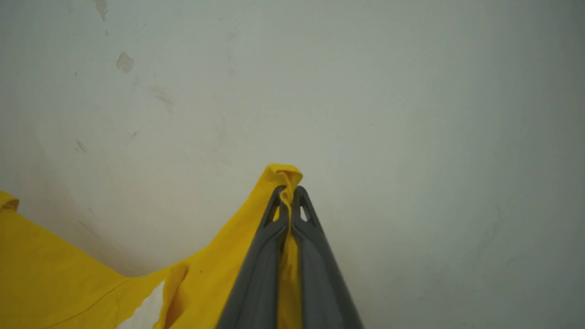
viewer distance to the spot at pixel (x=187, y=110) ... 0.207 m
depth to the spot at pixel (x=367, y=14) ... 0.179 m
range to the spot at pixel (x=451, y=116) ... 0.177 m
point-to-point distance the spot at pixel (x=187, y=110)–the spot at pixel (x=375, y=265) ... 0.225 m
